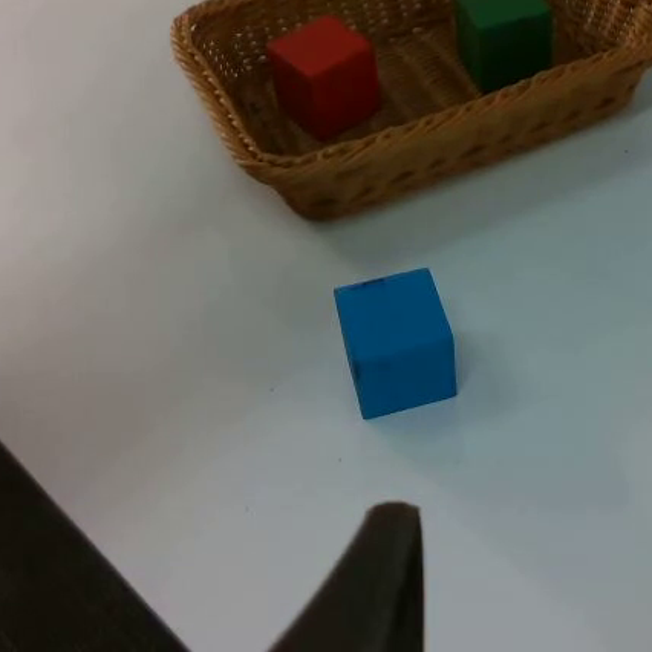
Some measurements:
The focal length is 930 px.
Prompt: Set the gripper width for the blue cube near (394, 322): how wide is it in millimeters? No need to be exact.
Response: 50 millimeters

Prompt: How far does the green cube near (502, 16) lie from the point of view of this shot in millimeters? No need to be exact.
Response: 594 millimeters

